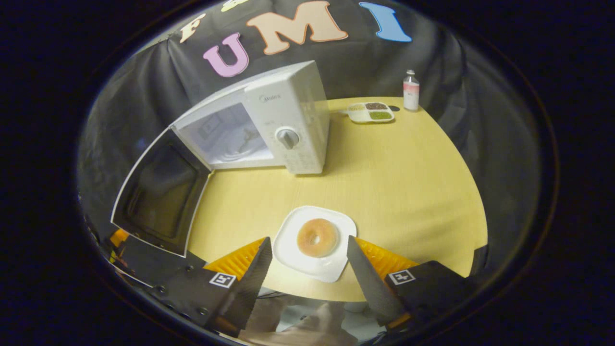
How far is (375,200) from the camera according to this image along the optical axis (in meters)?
0.276

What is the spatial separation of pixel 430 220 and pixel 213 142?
63.1cm

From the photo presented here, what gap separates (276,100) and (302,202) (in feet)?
0.749

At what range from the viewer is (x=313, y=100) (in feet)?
0.892

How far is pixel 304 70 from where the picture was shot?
22.5cm

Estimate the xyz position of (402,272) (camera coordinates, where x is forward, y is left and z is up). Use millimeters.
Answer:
(66, -62, -71)

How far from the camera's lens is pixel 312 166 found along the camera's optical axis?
326 millimetres

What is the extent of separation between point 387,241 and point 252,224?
280mm

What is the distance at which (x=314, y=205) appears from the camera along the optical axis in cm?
30.7

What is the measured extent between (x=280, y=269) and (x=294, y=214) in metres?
0.131

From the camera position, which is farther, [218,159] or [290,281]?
[218,159]

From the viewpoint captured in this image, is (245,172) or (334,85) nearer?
(245,172)

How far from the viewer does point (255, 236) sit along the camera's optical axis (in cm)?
29.4

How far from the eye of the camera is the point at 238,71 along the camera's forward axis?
0.502 m

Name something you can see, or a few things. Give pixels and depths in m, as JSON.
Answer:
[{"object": "bench", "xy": [408, 182], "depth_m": 0.275}, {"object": "open microwave", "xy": [283, 122], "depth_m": 0.239}, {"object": "plate", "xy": [288, 247], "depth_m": 0.259}]

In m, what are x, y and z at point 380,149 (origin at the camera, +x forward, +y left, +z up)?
(0.356, -0.186, 0.080)

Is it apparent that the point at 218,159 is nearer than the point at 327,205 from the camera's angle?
No

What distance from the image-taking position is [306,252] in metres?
0.225
